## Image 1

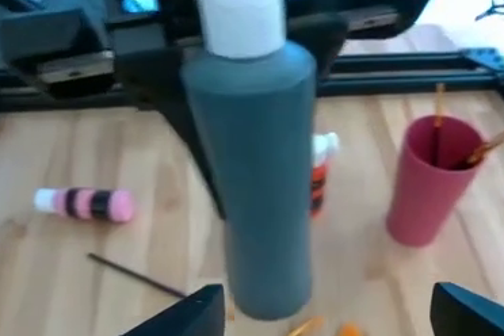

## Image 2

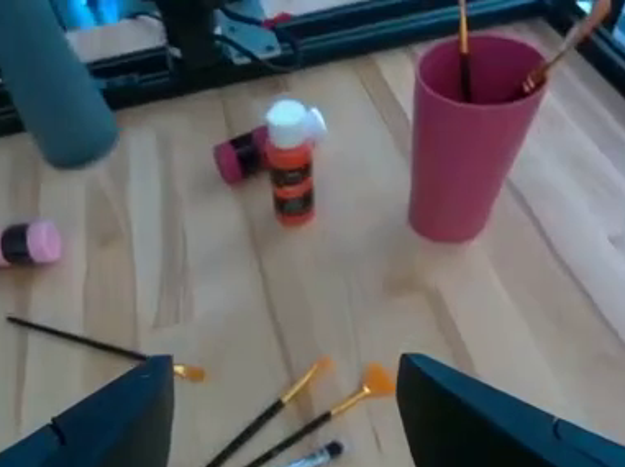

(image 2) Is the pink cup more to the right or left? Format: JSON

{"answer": "right"}

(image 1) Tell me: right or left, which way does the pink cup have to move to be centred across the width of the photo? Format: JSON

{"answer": "left"}

